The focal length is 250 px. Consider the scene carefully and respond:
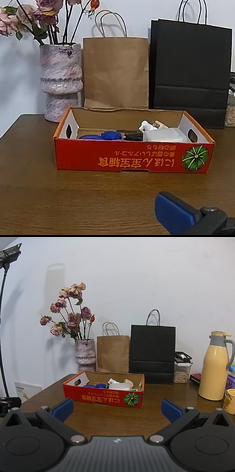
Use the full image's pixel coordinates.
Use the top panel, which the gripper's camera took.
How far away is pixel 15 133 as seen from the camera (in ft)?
2.202

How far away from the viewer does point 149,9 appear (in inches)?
31.28

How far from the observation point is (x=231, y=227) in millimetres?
88

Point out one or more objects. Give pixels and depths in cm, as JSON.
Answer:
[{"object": "red cardboard box", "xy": [134, 158], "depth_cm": 50.0}]

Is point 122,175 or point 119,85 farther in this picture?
point 119,85

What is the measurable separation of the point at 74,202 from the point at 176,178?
8.44 inches

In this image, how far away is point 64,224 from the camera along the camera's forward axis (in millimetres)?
349

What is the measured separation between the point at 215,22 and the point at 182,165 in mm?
578

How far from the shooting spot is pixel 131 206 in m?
0.406

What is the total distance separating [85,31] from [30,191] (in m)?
0.570

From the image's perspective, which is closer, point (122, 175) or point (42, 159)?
point (122, 175)

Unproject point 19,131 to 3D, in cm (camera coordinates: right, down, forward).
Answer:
(-27.9, 3.9, 68.8)

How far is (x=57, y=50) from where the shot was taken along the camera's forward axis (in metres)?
0.691

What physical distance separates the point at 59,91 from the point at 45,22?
209 mm

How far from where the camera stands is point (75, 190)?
438 millimetres

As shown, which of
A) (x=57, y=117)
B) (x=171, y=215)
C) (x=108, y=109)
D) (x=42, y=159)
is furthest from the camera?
(x=57, y=117)

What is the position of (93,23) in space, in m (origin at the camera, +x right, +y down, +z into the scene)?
(-0.072, -0.311, 0.797)

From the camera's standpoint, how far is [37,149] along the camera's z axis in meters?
0.586
